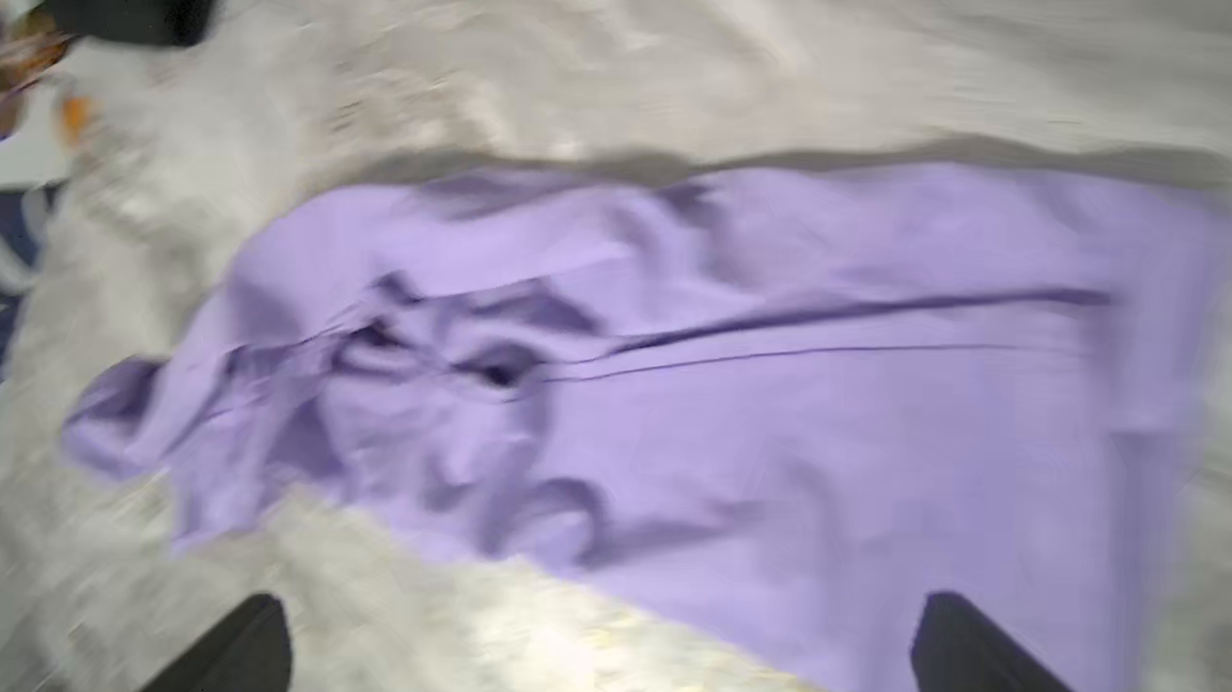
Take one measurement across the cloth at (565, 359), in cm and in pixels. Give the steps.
Actual size ≈ 48.5 cm
Edges: (215, 290), (1182, 483)
Size in the image = √((1182 - 215)² + (483 - 290)²) = 986 px
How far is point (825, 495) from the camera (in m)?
0.268
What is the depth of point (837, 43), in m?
0.292
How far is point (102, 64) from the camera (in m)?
0.516
